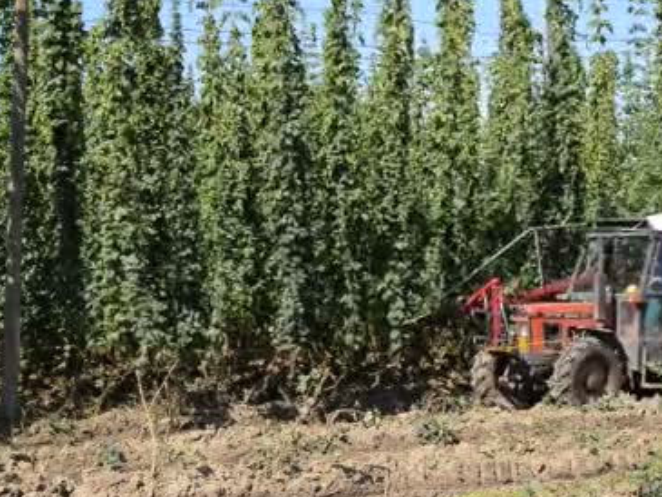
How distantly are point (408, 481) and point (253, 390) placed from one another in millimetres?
5022

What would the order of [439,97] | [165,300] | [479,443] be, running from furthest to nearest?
1. [439,97]
2. [165,300]
3. [479,443]

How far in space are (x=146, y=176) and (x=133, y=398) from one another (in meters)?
2.74

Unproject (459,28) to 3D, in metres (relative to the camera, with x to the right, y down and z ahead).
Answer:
(1.83, -3.13, 15.95)

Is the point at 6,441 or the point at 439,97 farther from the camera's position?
the point at 439,97

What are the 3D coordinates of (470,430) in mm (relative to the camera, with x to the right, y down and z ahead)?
(1383, 1806, 11134)

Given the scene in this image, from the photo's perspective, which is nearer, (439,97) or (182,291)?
(182,291)

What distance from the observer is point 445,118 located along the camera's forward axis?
15.7 metres

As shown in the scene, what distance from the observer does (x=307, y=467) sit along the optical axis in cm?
913

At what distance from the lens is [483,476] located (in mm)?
9499

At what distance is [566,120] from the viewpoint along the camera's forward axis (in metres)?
16.2

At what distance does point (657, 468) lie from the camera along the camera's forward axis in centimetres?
840

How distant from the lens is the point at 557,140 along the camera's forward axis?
53.3 feet

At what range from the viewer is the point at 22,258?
44.4 feet

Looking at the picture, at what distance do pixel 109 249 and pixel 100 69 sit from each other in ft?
8.91

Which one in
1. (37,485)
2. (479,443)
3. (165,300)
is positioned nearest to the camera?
(37,485)

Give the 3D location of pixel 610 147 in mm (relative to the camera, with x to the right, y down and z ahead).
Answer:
(5223, -1883, 21073)

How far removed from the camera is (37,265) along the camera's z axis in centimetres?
1368

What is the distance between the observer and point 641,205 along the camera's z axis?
19417 mm

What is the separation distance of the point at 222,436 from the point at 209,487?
2.03m

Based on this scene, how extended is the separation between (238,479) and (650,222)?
22.4 ft

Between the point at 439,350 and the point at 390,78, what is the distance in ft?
12.5
